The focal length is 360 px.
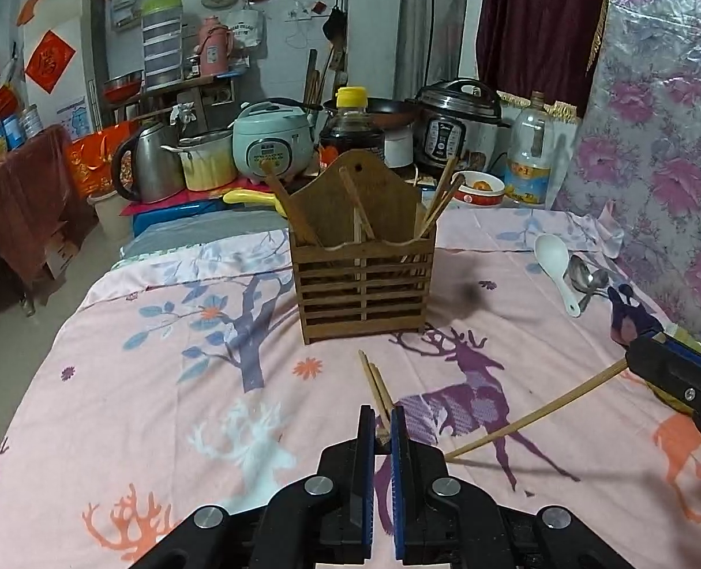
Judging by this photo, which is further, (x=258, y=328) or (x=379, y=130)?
(x=258, y=328)

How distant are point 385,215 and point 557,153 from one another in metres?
0.667

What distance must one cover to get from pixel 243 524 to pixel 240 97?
246.8 cm

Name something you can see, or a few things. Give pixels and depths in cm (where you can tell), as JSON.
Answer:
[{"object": "long chopstick", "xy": [530, 417]}, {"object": "slatted wooden utensil holder", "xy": [363, 281], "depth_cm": 36.5}, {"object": "kettle", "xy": [147, 161], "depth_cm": 82.4}, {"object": "white spoon", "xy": [554, 257], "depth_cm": 52.3}, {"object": "rice cooker", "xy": [271, 143], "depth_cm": 81.9}, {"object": "pink deer-print cloth", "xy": [149, 396], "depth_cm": 32.2}]

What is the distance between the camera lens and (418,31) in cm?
177.3

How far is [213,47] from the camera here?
60.21 inches

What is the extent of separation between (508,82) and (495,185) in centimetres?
42.8

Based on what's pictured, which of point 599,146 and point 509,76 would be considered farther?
point 509,76

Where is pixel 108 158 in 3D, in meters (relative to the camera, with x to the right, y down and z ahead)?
(-1.290, -0.708, 1.480)

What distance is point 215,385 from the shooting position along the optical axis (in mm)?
336

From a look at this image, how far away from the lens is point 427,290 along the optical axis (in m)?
0.380

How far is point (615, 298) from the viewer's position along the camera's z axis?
359 millimetres

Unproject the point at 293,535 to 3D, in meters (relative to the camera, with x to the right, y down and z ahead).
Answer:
(-0.013, 0.049, 0.057)

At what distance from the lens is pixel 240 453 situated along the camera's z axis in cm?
27.0

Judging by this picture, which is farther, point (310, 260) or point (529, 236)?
point (529, 236)

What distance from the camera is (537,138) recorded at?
0.703 m

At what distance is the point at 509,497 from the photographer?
0.736 feet

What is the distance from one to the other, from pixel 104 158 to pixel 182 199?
1135 millimetres
